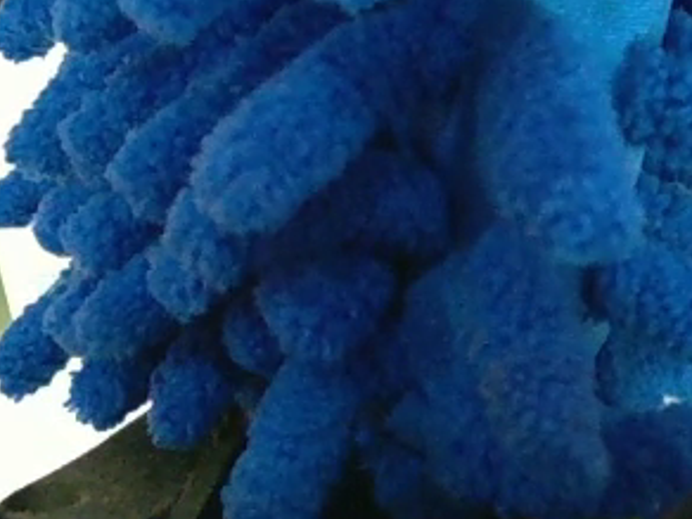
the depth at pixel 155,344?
89 mm
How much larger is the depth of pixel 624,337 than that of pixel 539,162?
22 mm
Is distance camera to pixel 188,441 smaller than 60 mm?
no
